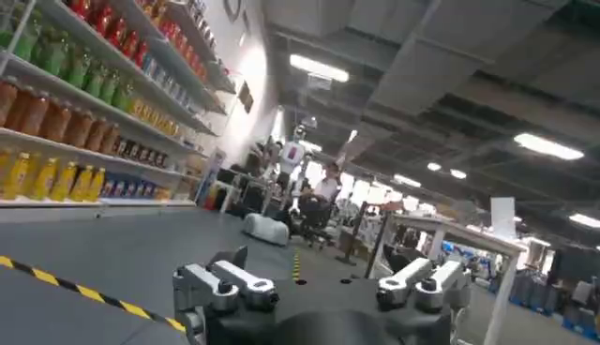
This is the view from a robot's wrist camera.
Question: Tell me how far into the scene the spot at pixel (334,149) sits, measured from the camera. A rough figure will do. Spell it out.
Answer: eight hundred thirty-eight centimetres

